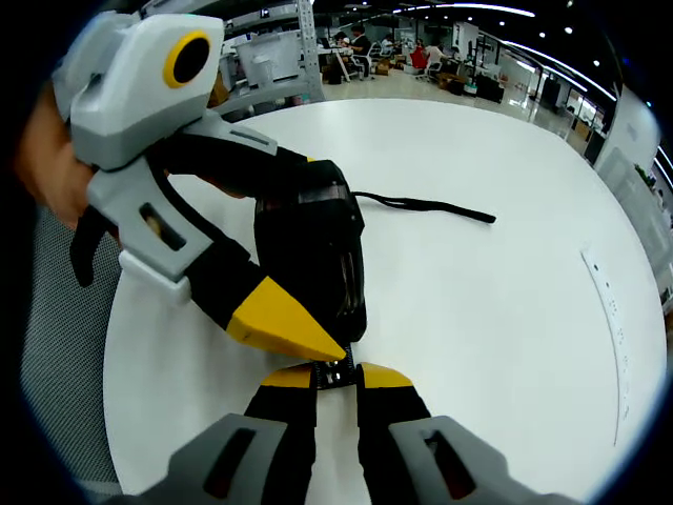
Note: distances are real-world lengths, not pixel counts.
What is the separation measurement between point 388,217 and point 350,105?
324 mm

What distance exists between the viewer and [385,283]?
0.507ft

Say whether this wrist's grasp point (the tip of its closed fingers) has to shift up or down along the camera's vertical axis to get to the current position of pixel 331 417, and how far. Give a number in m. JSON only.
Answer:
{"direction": "down", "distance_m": 0.031}

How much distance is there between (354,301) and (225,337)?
0.103m

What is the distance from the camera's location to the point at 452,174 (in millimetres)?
224

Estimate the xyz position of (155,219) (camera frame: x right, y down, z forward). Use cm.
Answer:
(-7.1, -1.6, 6.3)

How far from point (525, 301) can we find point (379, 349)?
13.2 cm

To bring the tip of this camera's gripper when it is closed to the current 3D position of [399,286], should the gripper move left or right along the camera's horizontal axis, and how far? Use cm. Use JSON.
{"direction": "right", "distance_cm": 3.8}

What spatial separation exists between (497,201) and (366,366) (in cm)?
22.6

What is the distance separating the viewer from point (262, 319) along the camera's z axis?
0.071 m

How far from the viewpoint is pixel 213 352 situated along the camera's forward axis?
131mm

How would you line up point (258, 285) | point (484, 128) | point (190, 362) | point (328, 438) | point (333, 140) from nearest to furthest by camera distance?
point (258, 285)
point (328, 438)
point (190, 362)
point (333, 140)
point (484, 128)

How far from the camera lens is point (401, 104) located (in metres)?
0.369

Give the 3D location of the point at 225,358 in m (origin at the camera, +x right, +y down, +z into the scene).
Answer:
(-0.079, 0.068, 0.129)

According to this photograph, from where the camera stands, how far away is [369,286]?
15.4 cm

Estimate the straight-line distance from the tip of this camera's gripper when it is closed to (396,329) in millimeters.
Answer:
39

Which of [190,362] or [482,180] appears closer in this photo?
[190,362]

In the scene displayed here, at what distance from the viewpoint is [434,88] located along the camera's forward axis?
271.0 cm

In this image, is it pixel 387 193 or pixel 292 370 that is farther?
pixel 387 193

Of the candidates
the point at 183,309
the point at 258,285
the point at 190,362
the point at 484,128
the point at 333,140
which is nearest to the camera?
the point at 258,285

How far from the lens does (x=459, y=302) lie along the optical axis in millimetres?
142

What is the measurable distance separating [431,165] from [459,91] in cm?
408.6

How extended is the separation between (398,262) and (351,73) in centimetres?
427.8

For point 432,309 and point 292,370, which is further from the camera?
point 432,309

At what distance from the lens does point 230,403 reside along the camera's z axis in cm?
11.2

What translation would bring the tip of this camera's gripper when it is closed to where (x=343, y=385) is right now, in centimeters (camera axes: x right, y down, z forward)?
(-0.2, 0.5, -2.1)

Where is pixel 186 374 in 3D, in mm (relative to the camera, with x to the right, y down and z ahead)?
(-114, 85, 121)
